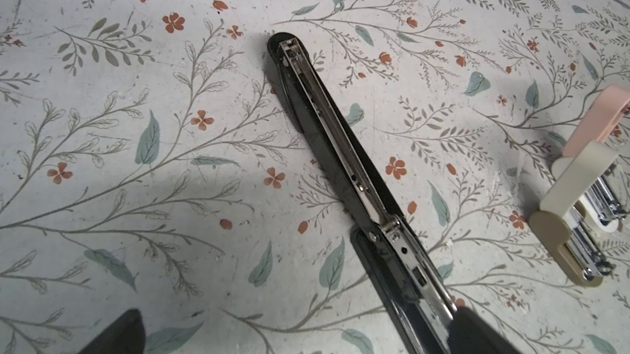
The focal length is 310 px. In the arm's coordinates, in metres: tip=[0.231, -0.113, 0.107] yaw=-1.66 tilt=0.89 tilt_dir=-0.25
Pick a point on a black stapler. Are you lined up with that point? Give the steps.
Black stapler: pixel (356, 179)
Spot straight below the gripper: (260, 310)
Offset right in the picture: about 0.056 m
Offset up in the picture: about 0.070 m
Picture right, in the arm's axes = (cos(yaw), sin(yaw)) = (cos(-1.66), sin(-1.66)) = (-0.089, -0.996)
Picture up, in the arm's axes = (-sin(yaw), cos(yaw)) = (0.996, -0.089)
Move = offset right * picture right + offset up * picture up = 0.056 * (-0.089, -0.996) + 0.070 * (0.996, -0.089) = (0.065, -0.062) m
New position = tip + move = (0.231, -0.113) + (0.065, -0.062) = (0.296, -0.175) m
Distance to move = sqrt(0.065^2 + (-0.062)^2) = 0.090 m
Lined up (within 0.02 m)? 0.090 >= 0.02, so no
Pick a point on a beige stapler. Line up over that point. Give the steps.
Beige stapler: pixel (566, 226)
Spot straight below the gripper: (260, 310)
Offset right in the picture: about 0.214 m
Offset up in the picture: about 0.048 m
Picture right, in the arm's axes = (cos(yaw), sin(yaw)) = (cos(-1.66), sin(-1.66)) = (-0.089, -0.996)
Picture up, in the arm's axes = (-sin(yaw), cos(yaw)) = (0.996, -0.089)
Move = offset right * picture right + offset up * picture up = 0.214 * (-0.089, -0.996) + 0.048 * (0.996, -0.089) = (0.029, -0.217) m
New position = tip + move = (0.231, -0.113) + (0.029, -0.217) = (0.260, -0.330) m
Distance to move = sqrt(0.029^2 + (-0.217)^2) = 0.219 m
Lined up already (within 0.02 m)? 0.219 >= 0.02, so no
